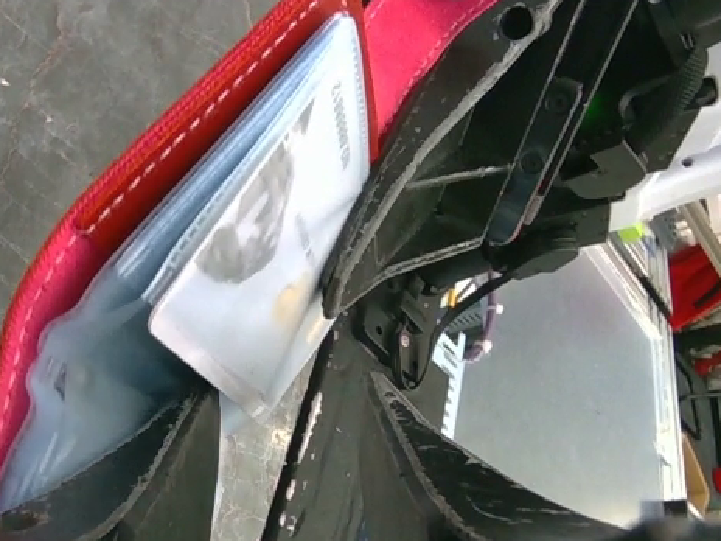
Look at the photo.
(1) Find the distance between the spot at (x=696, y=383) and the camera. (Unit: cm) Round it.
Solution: 374cm
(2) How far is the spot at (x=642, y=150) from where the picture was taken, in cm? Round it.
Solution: 30cm
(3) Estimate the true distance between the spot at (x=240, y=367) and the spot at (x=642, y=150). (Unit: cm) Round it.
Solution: 24cm
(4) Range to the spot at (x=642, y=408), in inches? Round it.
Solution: 31in
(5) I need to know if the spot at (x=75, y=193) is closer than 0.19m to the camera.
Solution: No
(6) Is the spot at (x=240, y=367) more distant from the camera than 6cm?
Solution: Yes
